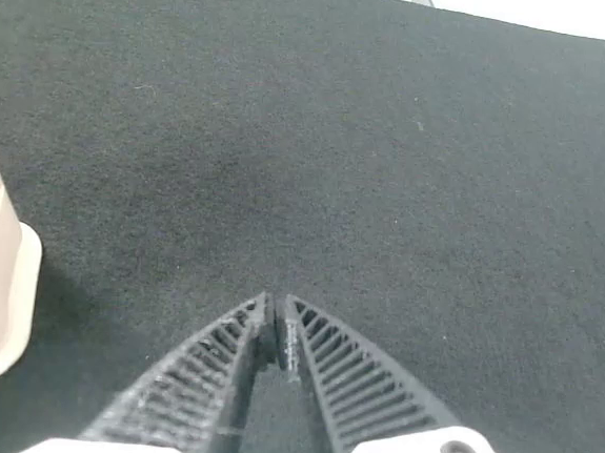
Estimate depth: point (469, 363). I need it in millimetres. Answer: The depth is 232 millimetres.
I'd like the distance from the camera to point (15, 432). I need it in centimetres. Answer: 18.1 centimetres from the camera.
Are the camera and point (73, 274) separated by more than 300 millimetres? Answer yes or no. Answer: No.
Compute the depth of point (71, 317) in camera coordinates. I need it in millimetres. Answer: Roughly 209 millimetres from the viewpoint.
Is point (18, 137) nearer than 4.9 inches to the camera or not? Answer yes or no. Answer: No.
